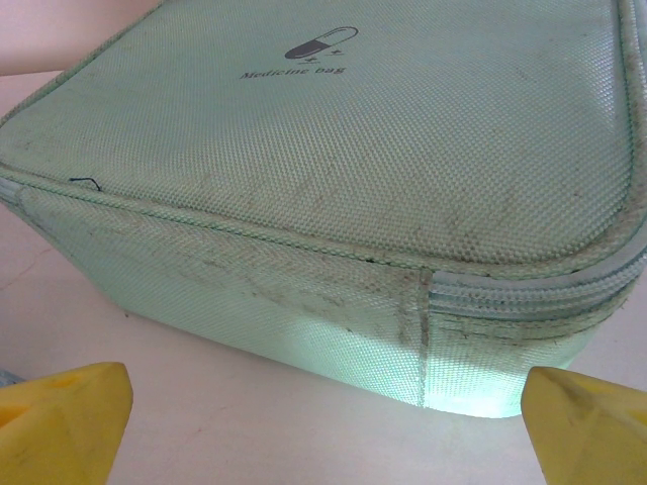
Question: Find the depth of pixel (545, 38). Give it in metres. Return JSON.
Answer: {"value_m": 0.146}

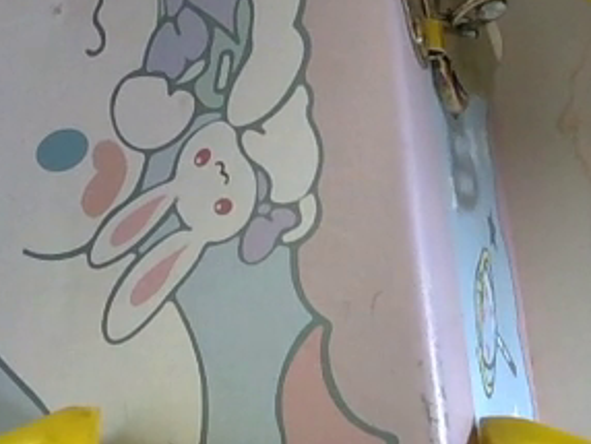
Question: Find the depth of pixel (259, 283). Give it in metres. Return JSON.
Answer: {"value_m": 0.088}

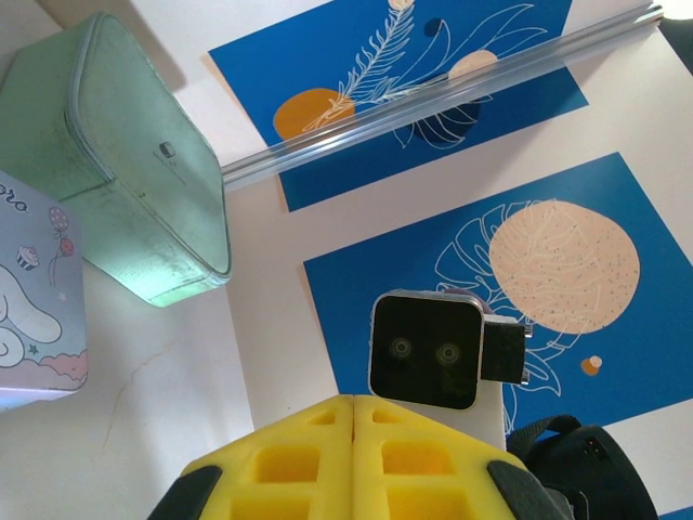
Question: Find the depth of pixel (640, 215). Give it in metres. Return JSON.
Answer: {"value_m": 0.732}

